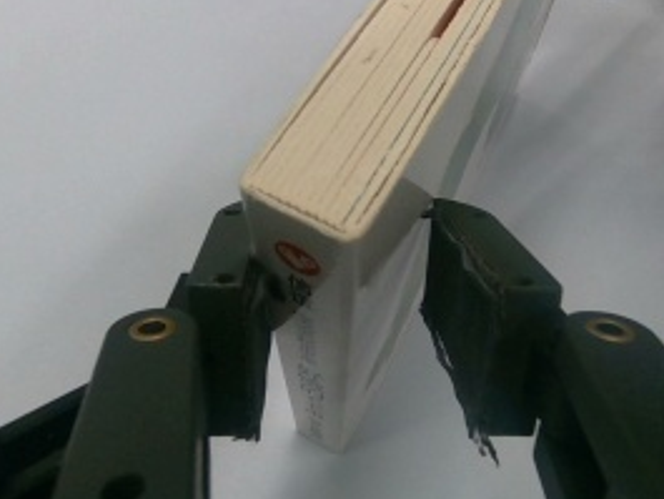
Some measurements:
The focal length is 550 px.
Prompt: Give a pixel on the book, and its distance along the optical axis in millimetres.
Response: (374, 191), 76 millimeters

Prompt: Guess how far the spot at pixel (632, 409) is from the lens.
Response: approx. 62 millimeters

